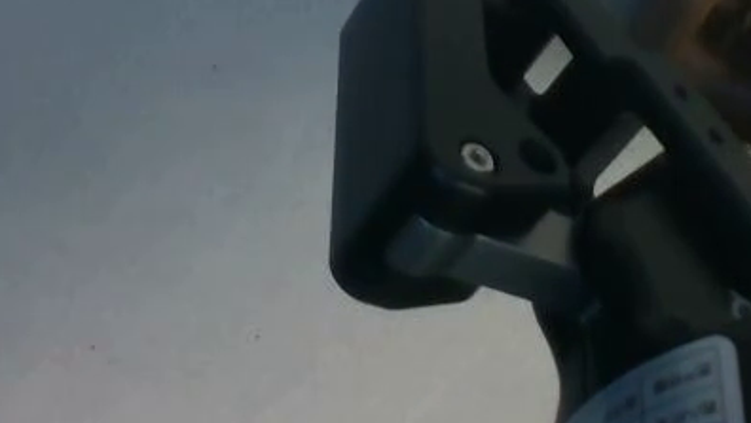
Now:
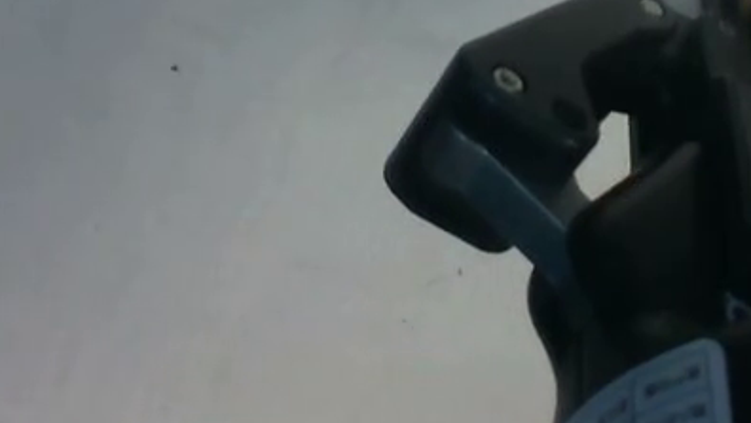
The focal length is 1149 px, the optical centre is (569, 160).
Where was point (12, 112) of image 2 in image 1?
[168, 213]
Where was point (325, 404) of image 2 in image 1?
out of view
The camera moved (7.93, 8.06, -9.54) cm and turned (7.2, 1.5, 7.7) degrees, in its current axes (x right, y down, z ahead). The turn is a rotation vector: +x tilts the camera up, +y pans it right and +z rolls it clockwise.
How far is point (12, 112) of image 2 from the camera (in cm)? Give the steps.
Same point in image 1: (168, 213)
Lens distortion: small
Corrected for the turn = (168, 213) rotated by (-7.2, -1.5, -7.7) degrees = (148, 417)
Shift in y = 417 − 112 = 305 px
Pixels from centre = 417 − 160 = 257 px
Depth = (focal length × move down − pixels from centre × move ahead) ÷ shift = (1149 × 8.06 − 257 × (-9.54)) ÷ 305 = (9260.94 − (-2451.78)) ÷ 305 = 11712.72 ÷ 305 = 38.4 cm
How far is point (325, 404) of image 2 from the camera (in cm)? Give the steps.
Same point in image 1: out of view, so can't triangulate
Depth ≈ 49.2 cm
